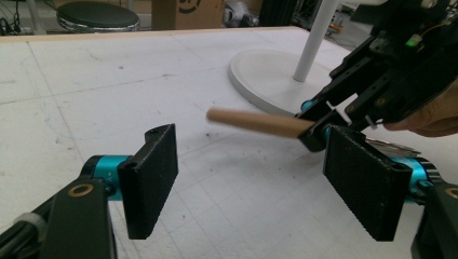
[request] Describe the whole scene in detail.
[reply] A white, scuffed tabletop fills most of the view, with the black jaws and teal parts of a gripper on either side in the foreground. On the right, another black device with teal parts holds a tan, rod-like object, with part of a hand beside it and a white round base with a pole behind. Beyond the table's edge are a round dark seat, a cardboard box and some clutter.
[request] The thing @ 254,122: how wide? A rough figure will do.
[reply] 17 mm, roughly.
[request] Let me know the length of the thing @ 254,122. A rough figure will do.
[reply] It's 90 mm long.
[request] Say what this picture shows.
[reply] An open black gripper faces a white table where a second black device holds a tan rod-like object near a white round base with a pole.
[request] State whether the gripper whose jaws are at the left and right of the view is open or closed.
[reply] Open, with a wide gap
